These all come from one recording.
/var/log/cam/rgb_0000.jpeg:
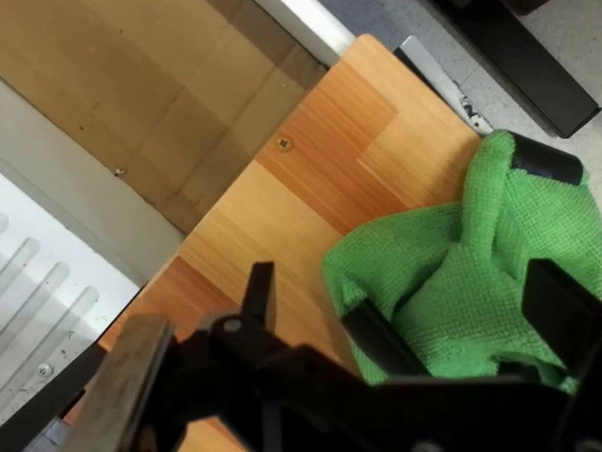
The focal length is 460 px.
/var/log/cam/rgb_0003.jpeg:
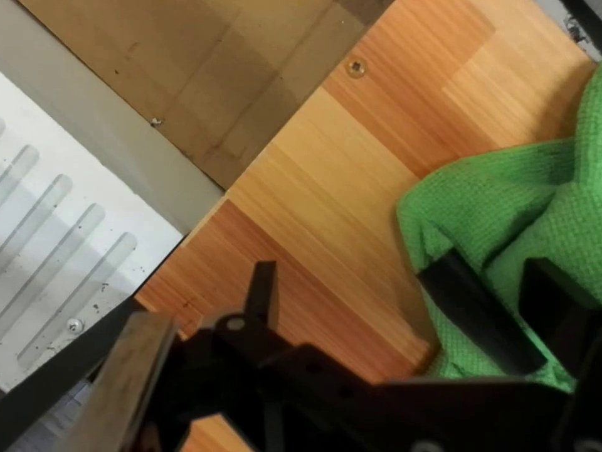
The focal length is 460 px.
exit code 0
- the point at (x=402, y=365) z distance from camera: 207 mm
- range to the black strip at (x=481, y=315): 165 mm
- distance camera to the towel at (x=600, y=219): 148 mm
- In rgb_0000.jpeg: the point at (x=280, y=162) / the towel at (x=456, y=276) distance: 95 mm
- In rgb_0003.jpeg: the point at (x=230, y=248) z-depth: 206 mm
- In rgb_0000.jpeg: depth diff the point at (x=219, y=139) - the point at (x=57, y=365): 72 mm
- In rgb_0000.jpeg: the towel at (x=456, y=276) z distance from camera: 189 mm
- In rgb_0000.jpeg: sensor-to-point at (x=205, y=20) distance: 297 mm
